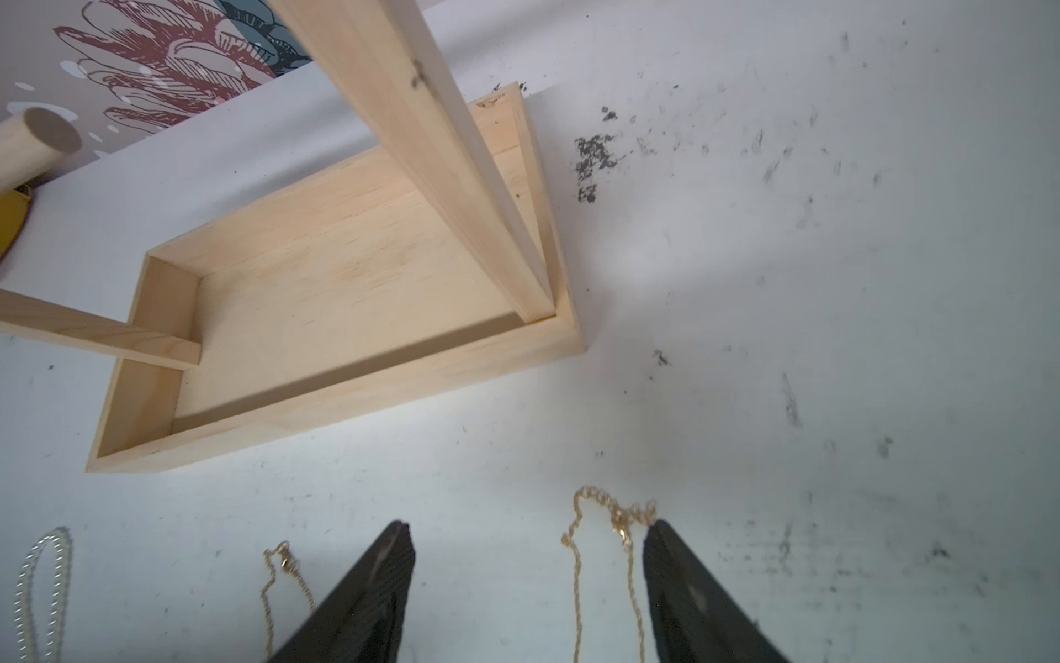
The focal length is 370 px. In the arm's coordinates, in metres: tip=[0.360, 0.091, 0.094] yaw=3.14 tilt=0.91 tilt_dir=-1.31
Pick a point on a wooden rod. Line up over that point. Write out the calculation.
Wooden rod: at (370, 42)
Going straight down, the gripper lands at: (588, 522)
Offset right in the picture ≈ -0.004 m
Offset up in the picture ≈ 0.074 m
Picture right, in the arm's axes = (cos(yaw), sin(yaw)) = (cos(3.14), sin(3.14)) = (-1.000, 0.002)
Picture up, in the arm's axes = (-sin(yaw), cos(yaw)) = (-0.002, -1.000)
Move = offset right · picture right + offset up · picture up = -0.004 · (-1.000, 0.002) + 0.074 · (-0.002, -1.000) = (0.004, -0.074) m
New position = tip + move = (0.360, 0.091) + (0.004, -0.074) = (0.364, 0.017) m
Distance to move = √(0.004² + (-0.074)²) = 0.074 m
Lined up before moving (within 0.02 m)? 0.074 ≥ 0.02, so no
